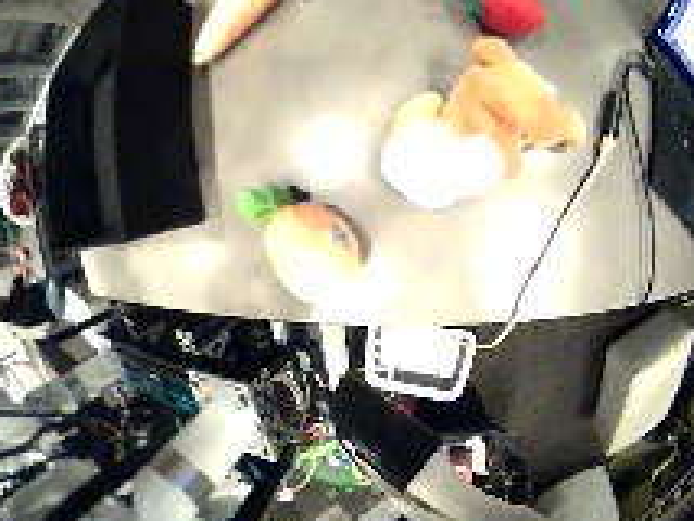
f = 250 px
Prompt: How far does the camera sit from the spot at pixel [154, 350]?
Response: approx. 423mm

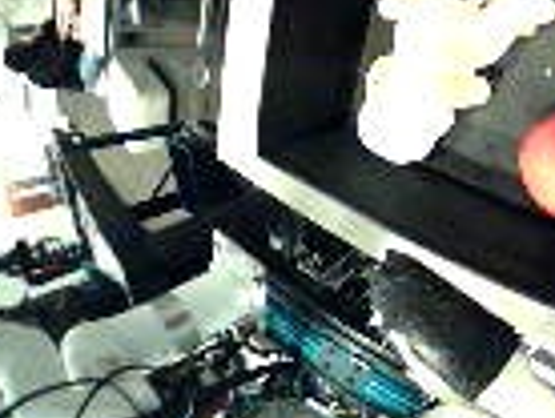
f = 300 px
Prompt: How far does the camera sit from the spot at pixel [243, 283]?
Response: approx. 547mm

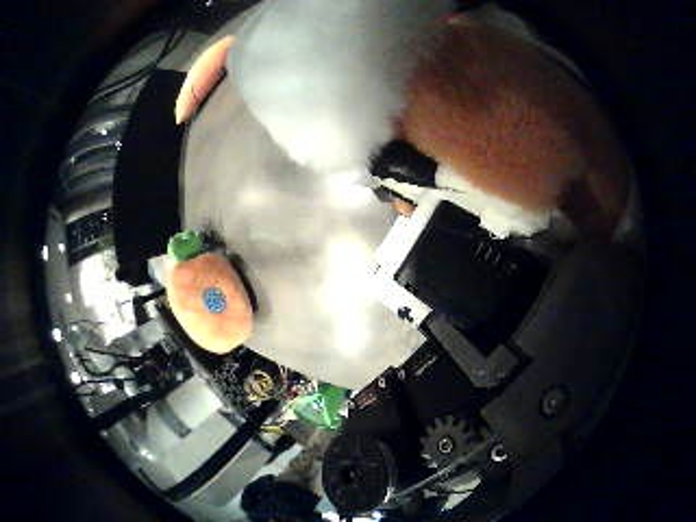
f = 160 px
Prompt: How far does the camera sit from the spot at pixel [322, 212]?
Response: approx. 119mm

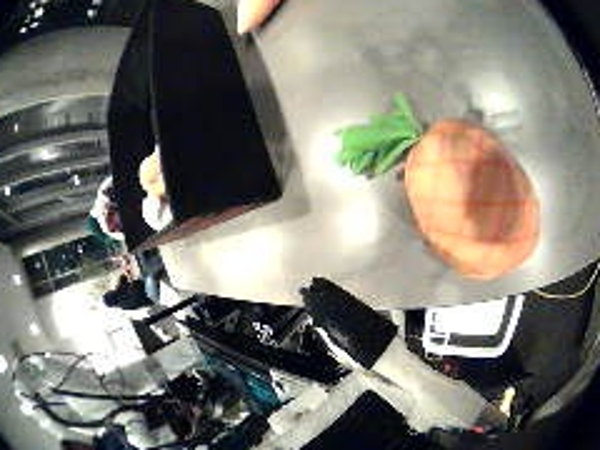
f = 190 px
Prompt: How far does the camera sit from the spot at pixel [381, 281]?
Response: approx. 188mm

